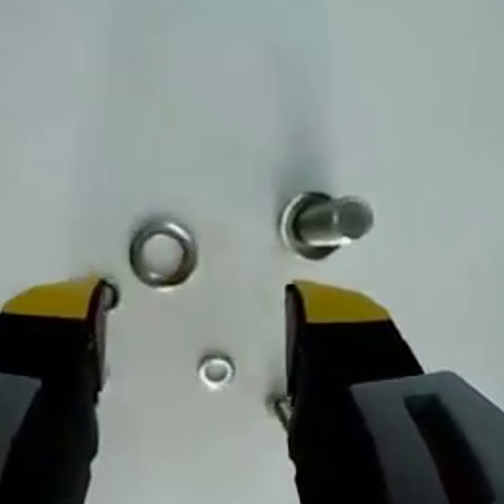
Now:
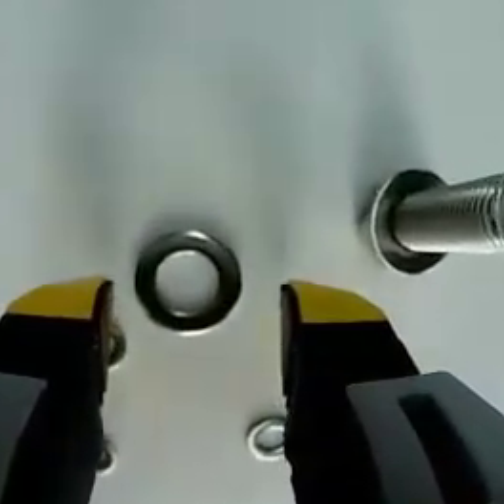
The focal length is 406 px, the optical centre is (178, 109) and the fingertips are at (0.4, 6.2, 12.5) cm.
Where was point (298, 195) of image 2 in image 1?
[237, 203]
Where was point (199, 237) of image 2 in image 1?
[172, 227]
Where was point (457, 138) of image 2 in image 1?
[360, 171]
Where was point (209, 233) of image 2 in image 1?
[179, 225]
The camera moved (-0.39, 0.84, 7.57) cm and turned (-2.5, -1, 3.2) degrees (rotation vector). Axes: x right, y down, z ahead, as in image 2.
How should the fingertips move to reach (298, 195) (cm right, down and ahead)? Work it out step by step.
Match in image 1: (237, 203)
Lens distortion: small
With the camera's turn undone = (237, 203) rotated by (2.5, 1, -3.2) degrees = (248, 181)
Parallax in x = 248 - 298 = -50 px
Pixels from centre = 248 - 178 = 70 px
Depth = (focal length * move right - pixels from centre * move ahead) / parallax = (406 * (-0.39) - 70 * 7.57) / (-50) = (-158.34 - 529.9) / (-50) = -688.24 / (-50) = 13.8 cm
Right of the camera ≈ 4.3 cm
Down from the camera ≈ 3.1 cm
From the fingertips = (right, down, depth) - fingertips = (4.3, 3.1, 13.8) - (0.4, 6.2, 12.5) = (3.9, -3.1, 1.3) cm
Between the fingers? no
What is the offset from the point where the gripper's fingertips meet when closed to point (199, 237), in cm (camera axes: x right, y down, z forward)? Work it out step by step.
Match in image 1: (172, 227)
Lens distortion: small
With the camera's turn undone = (172, 227) rotated by (2.5, 1, -3.2) degrees = (185, 208)
Parallax in y = 208 - 237 = -29 px
Pixels from centre = 208 - 109 = 99 px
Depth = (focal length * move down - pixels from centre * move ahead) / parallax = (406 * 0.84 - 99 * 7.57) / (-29) = (341.04 - 749.43) / (-29) = -408.39 / (-29) = 14.1 cm
Right of the camera ≈ 0.7 cm
Down from the camera ≈ 4.6 cm
From the fingertips = (right, down, depth) - fingertips = (0.7, 4.6, 14.1) - (0.4, 6.2, 12.5) = (0.3, -1.6, 1.6) cm
Between the fingers? no
